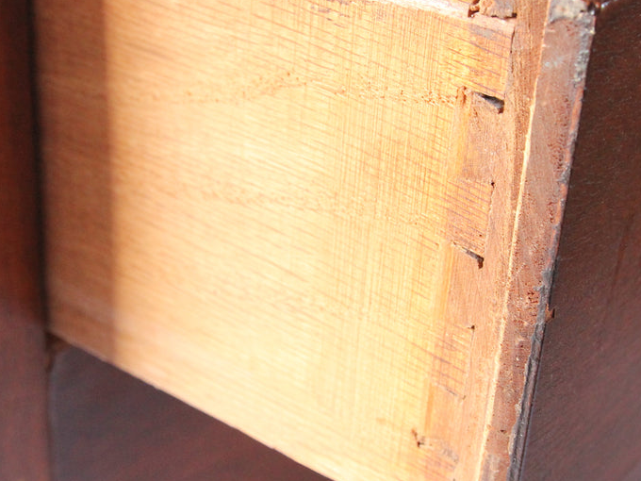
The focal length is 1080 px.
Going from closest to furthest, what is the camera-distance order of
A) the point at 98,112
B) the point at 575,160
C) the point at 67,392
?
the point at 575,160 < the point at 98,112 < the point at 67,392

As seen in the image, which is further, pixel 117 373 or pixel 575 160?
pixel 117 373

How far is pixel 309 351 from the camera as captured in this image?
0.89 ft

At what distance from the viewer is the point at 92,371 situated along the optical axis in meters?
0.36

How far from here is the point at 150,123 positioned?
29 centimetres

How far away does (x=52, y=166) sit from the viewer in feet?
1.06

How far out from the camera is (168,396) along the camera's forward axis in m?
0.38

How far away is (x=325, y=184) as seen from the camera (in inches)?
9.8

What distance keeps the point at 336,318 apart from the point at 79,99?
101 mm

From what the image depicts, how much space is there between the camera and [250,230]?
0.89 ft

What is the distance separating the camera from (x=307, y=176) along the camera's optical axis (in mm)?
252

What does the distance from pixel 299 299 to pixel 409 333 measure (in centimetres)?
3

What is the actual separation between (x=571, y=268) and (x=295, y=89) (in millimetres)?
75

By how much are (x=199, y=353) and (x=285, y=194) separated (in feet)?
0.22

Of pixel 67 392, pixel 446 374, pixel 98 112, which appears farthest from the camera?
pixel 67 392

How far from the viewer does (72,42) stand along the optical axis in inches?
11.7

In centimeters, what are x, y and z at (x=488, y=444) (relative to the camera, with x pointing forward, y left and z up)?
(24, -4, -4)

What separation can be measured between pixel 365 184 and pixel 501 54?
5 centimetres

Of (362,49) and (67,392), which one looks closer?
(362,49)

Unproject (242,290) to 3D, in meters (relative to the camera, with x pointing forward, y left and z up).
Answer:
(0.28, 0.02, -0.01)

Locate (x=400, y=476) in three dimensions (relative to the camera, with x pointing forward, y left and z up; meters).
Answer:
(0.26, -0.02, -0.06)

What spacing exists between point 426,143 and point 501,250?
0.03 m
